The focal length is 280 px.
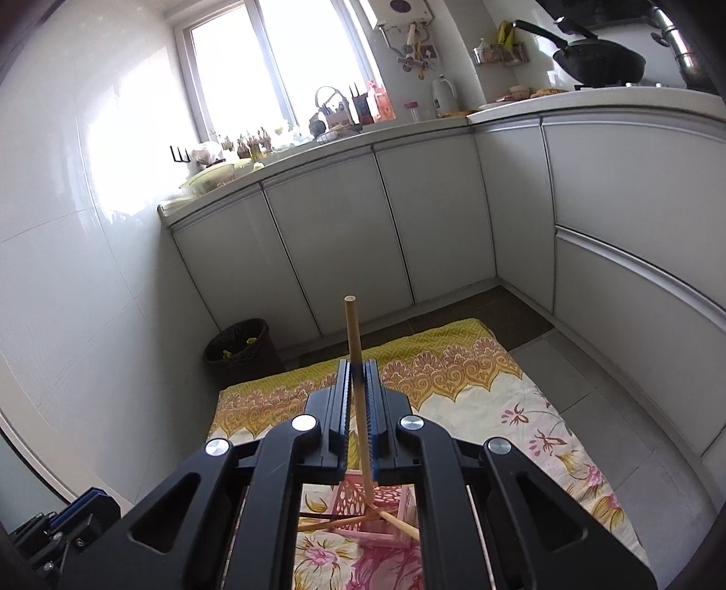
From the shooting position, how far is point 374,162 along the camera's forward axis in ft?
2.861

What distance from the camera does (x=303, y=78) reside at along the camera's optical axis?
3.943 feet

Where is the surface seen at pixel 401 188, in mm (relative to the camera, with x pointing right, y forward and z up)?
(152, 921, 392)

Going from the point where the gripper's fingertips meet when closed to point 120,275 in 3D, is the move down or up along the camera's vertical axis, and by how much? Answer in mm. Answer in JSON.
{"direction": "up", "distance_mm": 104}

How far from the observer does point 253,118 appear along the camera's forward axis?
1268 millimetres

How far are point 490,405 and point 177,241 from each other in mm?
1083

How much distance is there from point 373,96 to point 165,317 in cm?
143.2

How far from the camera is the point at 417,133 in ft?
2.758

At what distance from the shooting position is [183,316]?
2.713 ft

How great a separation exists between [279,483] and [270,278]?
99.4 cm

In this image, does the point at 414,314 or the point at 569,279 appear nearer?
the point at 569,279

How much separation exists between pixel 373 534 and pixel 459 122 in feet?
3.676

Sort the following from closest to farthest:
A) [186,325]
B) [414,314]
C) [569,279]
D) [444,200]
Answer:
1. [569,279]
2. [186,325]
3. [444,200]
4. [414,314]

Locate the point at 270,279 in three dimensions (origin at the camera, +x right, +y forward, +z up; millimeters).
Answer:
(-324, 994, 75)

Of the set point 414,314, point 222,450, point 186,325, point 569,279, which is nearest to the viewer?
point 222,450

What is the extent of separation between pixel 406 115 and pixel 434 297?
0.979 meters

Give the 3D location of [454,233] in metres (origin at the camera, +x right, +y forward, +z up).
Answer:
(0.373, 1.019, 0.260)

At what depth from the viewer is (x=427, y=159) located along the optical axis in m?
0.885

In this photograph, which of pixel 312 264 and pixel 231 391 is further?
pixel 312 264

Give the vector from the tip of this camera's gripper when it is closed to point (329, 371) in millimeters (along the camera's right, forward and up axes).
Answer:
(-60, 418, -106)

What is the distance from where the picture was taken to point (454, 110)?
1143mm

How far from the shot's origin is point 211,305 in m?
1.001

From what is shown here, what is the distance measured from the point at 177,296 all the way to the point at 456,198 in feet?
3.488

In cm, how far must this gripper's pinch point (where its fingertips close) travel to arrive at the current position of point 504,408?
34.4

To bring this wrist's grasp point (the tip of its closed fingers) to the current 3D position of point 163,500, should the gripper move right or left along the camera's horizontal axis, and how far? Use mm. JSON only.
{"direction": "left", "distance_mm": 48}

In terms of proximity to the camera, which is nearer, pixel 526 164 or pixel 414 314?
pixel 526 164

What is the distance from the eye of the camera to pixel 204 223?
0.868 m
